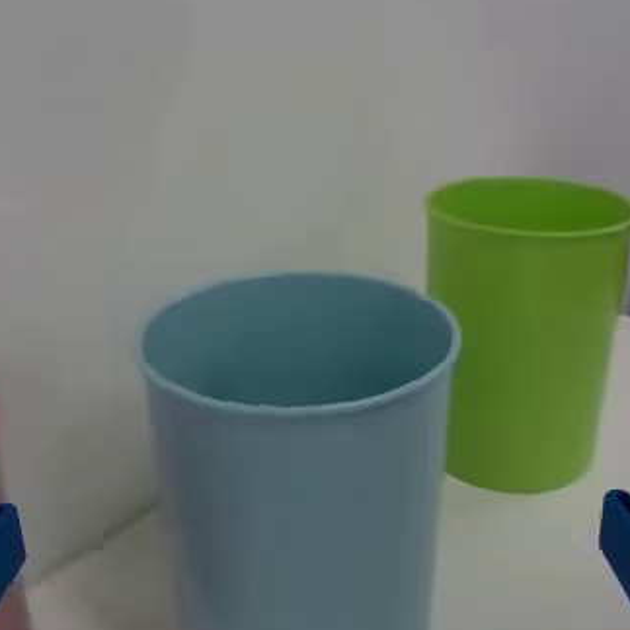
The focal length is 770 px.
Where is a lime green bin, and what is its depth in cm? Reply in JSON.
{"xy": [537, 293], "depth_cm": 55.4}
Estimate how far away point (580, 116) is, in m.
1.081
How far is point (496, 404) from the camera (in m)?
0.598
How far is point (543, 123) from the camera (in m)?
0.998
